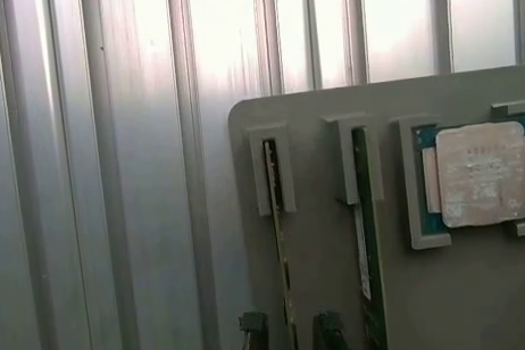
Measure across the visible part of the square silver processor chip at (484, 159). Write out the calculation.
Actual span ≈ 4.3 cm
Edge pixels: (483, 124), (488, 224)
Span in pixels = √((488 - 483)² + (224 - 124)²) = 100 px
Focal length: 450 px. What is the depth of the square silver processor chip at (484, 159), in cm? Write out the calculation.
Depth = focal length · actual span / span in pixels = 450 · 4.3 / 100 = 19.4 cm
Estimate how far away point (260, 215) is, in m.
0.184
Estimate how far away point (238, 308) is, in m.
0.212
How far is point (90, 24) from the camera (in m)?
0.206
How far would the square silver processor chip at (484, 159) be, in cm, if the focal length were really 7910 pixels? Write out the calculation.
Depth = focal length · actual span / span in pixels = 7910 · 4.3 / 100 = 340.1 cm
